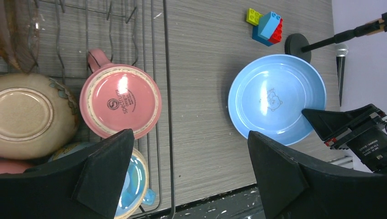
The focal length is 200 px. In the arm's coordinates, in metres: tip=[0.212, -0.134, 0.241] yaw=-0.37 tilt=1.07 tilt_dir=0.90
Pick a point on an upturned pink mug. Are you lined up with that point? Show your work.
Upturned pink mug: pixel (120, 101)
Going straight down, the gripper lands at: (127, 133)
Gap right in the image ≈ -0.037 m
Gap up in the image ≈ 0.034 m
Image right, in the arm's axes = (cos(yaw), sin(yaw)) = (cos(-0.37), sin(-0.37)) = (0.932, -0.362)
Image up, in the arm's axes = (-sin(yaw), cos(yaw)) = (0.362, 0.932)
Move = gap right × image right + gap up × image up = -0.037 × (0.932, -0.362) + 0.034 × (0.362, 0.932) = (-0.022, 0.045) m
Goal = tip + move = (0.212, -0.134) + (-0.022, 0.045) = (0.190, -0.089) m
Length of the move = √((-0.022)² + 0.045²) = 0.050 m
Lined up (within 0.02 m)? 0.050 ≥ 0.02, so no
